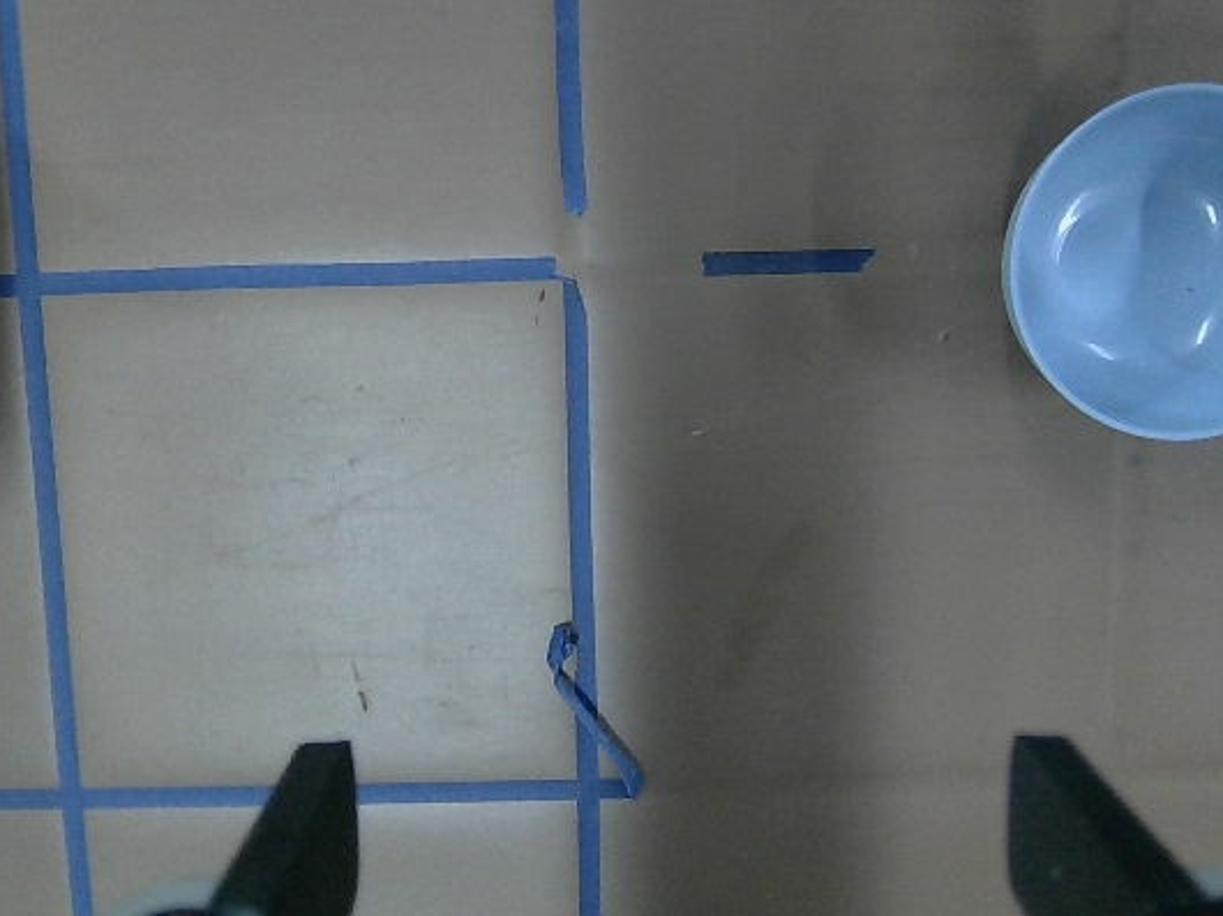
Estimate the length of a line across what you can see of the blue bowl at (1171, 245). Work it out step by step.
Real size ≈ 13.4 cm
Edges: (1171, 86), (1171, 439)
Size in the image = 439 - 86 = 353 px
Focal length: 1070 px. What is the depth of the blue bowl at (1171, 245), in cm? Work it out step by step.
Distance = focal length · real size / size in the image = 1070 · 13.4 / 353 = 40.6 cm
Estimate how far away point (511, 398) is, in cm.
47.0
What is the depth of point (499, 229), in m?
0.462
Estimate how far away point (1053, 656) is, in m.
0.481
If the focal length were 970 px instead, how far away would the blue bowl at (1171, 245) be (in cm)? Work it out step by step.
Distance = focal length · real size / size in the image = 970 · 13.4 / 353 = 36.8 cm
